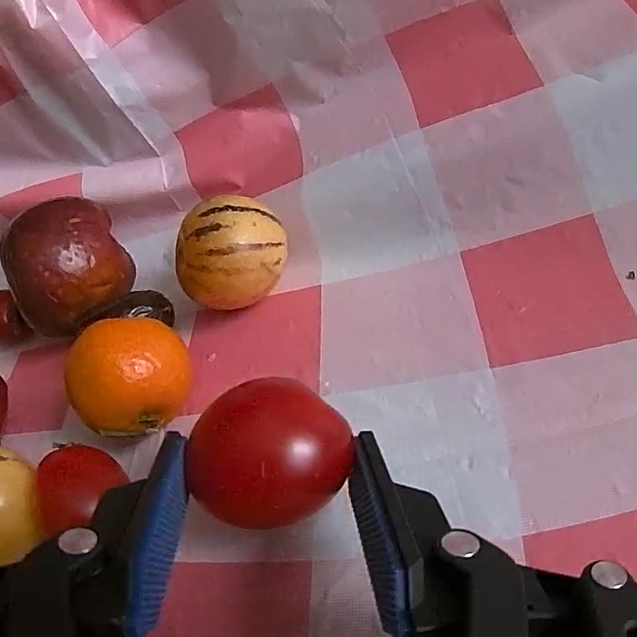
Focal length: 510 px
To move the view from the glossy dark red fruit at <3, 325> over to the yellow fruit at <231, 247>, should the camera pan right or left?
right
If a waterline drawn on the image rose steadily from its bottom edge, which of the yellow fruit at <231, 247> or the red tomato at <267, 458> would it reach first?
the red tomato
A point further along the ray from the orange at <126, 369> past the yellow fruit at <231, 247> lies on which side of the yellow fruit at <231, 247>, left or right?
right
Would a student be correct in claiming the camera is closer to the orange at <126, 369> than to the red tomato at <267, 458>?
no
Were the wrist camera rolled upside down about its lens axis, would the red tomato at <267, 458> show up to the left or right of the orange at <126, 369>?
left
In standard image coordinates, where y grows downward, which of the red tomato at <267, 458> or the yellow fruit at <231, 247> has the larger y value?
the red tomato
